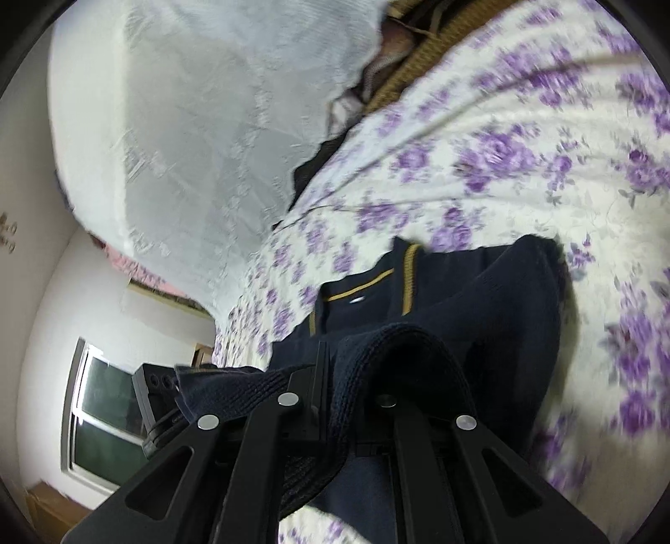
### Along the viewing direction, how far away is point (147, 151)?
514 millimetres.

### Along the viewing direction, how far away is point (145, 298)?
1556 millimetres.

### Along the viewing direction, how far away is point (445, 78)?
177 millimetres.

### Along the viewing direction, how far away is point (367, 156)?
281 millimetres.

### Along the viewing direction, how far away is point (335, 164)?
400 millimetres.

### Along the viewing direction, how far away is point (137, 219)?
746 millimetres.

